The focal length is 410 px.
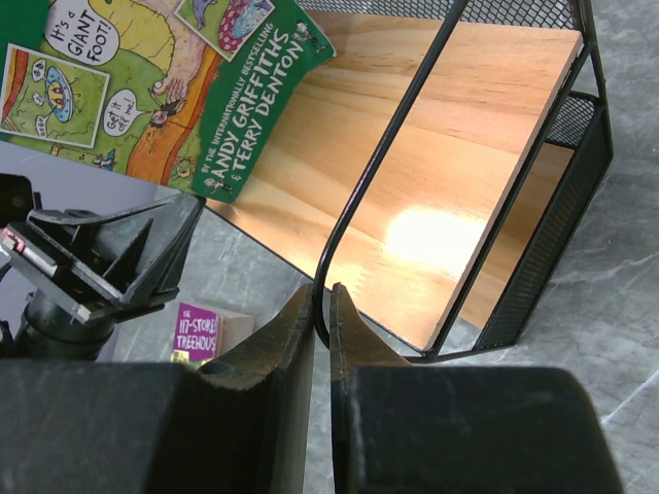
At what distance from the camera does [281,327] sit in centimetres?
9.9

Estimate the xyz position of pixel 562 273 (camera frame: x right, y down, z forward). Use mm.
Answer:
(170, 22, 303)

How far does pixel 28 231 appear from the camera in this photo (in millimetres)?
274

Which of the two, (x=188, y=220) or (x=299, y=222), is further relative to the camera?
(x=188, y=220)

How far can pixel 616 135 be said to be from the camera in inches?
11.59

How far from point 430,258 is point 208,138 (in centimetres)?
15.0

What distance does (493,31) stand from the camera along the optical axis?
0.186m

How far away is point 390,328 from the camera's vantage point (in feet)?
0.640

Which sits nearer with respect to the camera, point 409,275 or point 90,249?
point 409,275

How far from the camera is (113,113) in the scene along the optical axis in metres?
0.200

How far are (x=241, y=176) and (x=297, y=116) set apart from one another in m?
0.055

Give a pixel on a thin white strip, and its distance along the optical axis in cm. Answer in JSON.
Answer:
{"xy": [41, 266], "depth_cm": 26.3}

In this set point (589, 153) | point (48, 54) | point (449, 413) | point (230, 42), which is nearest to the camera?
point (449, 413)

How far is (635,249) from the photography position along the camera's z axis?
278 millimetres

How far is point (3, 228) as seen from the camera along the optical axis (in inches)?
11.05

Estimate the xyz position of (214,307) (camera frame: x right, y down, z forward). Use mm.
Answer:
(-164, 84, 541)

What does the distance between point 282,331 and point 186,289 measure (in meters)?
0.532
